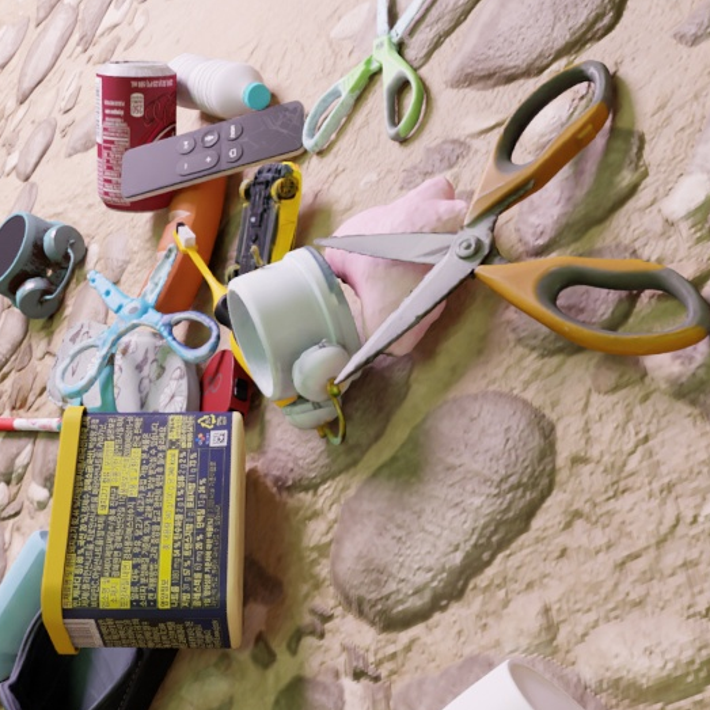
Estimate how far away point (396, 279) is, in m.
0.671
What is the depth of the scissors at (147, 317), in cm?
84.7
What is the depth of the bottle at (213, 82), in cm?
96.7
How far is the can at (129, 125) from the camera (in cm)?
98.2
